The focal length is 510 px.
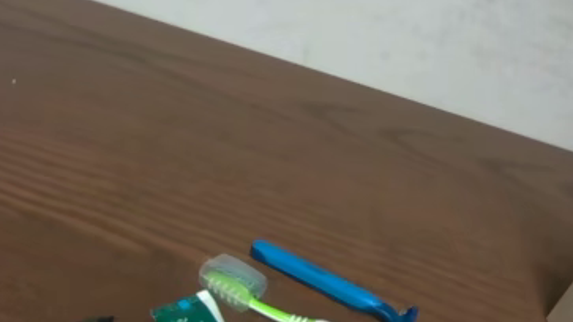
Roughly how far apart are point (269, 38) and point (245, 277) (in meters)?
0.371

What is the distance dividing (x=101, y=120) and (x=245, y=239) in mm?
167

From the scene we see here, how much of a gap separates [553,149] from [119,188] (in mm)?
495

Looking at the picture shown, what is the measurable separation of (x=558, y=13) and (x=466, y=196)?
241 mm

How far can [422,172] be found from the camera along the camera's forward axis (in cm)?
47.7

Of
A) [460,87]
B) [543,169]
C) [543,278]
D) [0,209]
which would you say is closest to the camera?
[0,209]

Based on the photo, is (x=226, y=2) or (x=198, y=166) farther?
(x=226, y=2)

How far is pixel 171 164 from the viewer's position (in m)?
0.404

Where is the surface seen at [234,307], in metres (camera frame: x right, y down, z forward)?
(-0.029, 0.084, 0.302)

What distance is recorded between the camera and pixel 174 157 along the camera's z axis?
41.4 centimetres

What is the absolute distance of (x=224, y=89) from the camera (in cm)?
52.5

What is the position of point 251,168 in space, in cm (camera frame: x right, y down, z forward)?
(-2.7, 0.6, 42.5)

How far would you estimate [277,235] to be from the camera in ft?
1.195

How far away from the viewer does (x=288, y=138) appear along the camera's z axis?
1.557 feet

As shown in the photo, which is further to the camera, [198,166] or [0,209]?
[198,166]

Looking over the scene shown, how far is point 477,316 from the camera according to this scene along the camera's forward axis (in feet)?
1.109

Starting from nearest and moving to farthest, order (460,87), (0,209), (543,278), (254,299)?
1. (254,299)
2. (0,209)
3. (543,278)
4. (460,87)

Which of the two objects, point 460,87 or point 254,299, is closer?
point 254,299

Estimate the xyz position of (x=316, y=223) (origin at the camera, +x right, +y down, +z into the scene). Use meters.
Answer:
(0.024, 0.047, 0.385)

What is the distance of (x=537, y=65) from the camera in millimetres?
557

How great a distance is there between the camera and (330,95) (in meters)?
0.568

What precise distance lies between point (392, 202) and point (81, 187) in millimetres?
236

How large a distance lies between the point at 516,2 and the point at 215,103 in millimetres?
338
